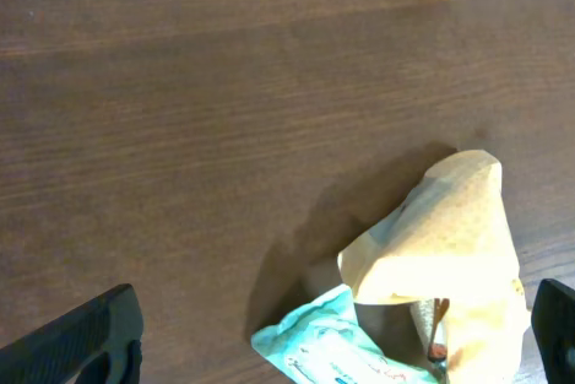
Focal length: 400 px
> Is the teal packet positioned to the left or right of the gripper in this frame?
Confirmed: left.
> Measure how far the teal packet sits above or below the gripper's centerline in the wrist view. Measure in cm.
15.0 centimetres down relative to the gripper axis.
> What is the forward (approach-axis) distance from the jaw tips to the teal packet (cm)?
11.0 centimetres more.
